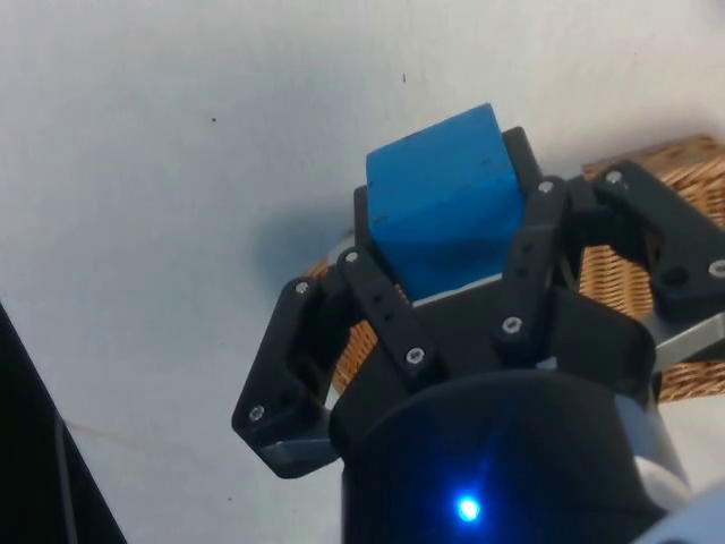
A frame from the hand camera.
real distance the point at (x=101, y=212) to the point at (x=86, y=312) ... 95 mm.
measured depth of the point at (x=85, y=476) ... 657 mm.
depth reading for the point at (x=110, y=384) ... 563 mm.
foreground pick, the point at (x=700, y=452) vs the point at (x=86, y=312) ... The point at (x=86, y=312).
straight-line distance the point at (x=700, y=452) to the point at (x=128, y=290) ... 498 mm.
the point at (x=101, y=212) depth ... 452 mm.
